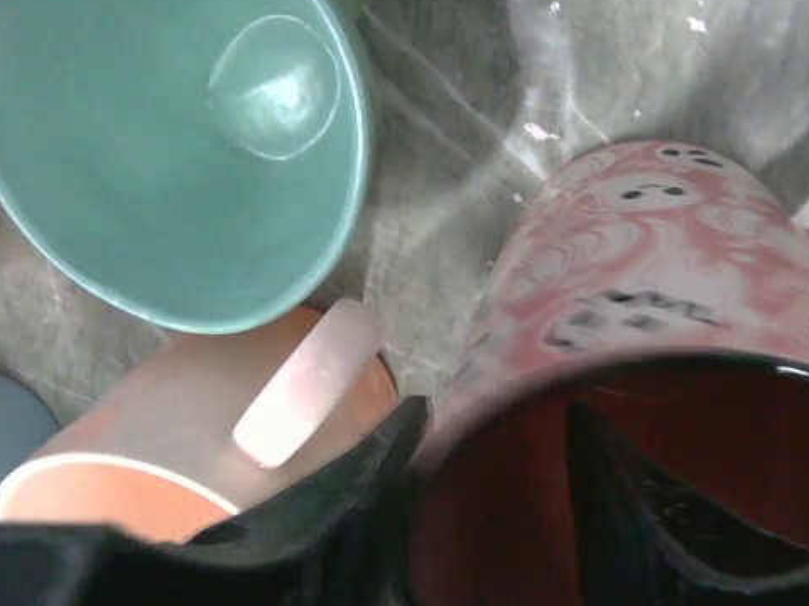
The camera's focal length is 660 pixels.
Q1. If a sonar at the camera pinged, whose echo would come back last, the pink patterned cup at 659,296 or the mint green cup at 171,122?
A1. the mint green cup

Q2. Calling sorted(objects, key=lambda o: o.y) on pixel coordinates with y pointing down, which is last, the pink patterned cup at 659,296 or the mint green cup at 171,122?
A2. the pink patterned cup

Q3. Would the lens need a shorter focus distance for the mint green cup at 171,122 than for the pink patterned cup at 659,296?
A3. no

Q4. Which side of the mint green cup at 171,122 would you tap to send it toward the middle of the picture, left or right?
A4. left

Q5. Two claims: the pink patterned cup at 659,296 is to the left of the mint green cup at 171,122, or the pink patterned cup at 659,296 is to the right of the mint green cup at 171,122, from the camera's view. Which direction appears in the false claim: left or right?
A5. left

